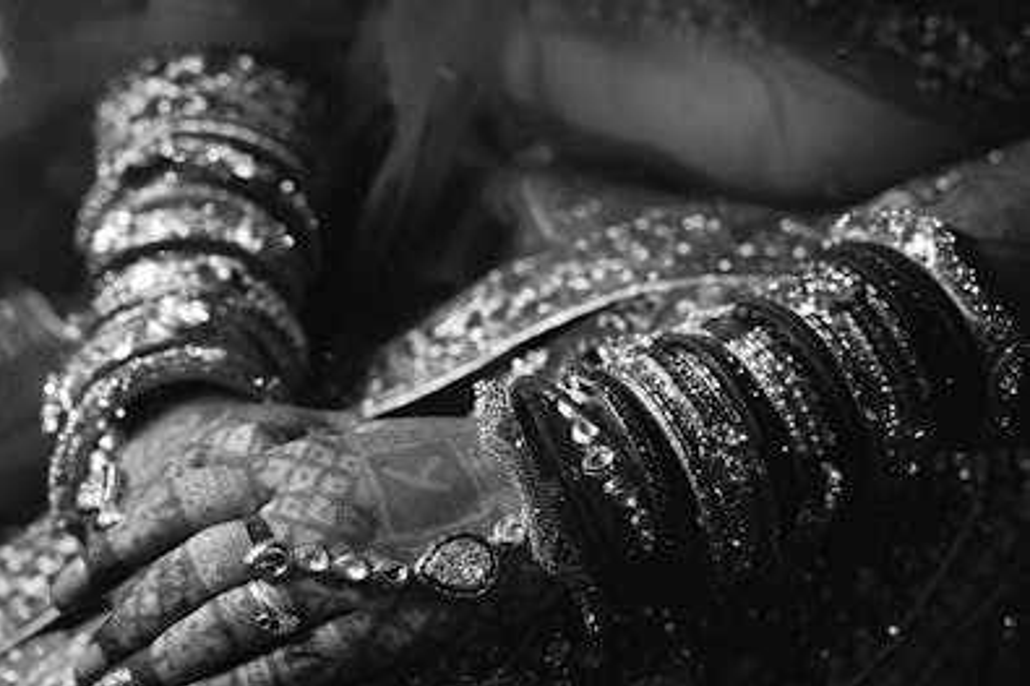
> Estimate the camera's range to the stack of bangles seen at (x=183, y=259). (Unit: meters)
Depth: 0.730 m.
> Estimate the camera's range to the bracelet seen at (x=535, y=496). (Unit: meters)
Depth: 0.589 m.
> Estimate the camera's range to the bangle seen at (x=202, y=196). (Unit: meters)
Depth: 0.745 m.
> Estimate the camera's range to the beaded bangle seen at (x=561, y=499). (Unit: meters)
Depth: 0.587 m.
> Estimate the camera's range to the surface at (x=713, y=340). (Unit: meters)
Depth: 0.622 m.
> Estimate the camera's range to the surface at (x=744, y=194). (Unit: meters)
Depth: 0.744 m.
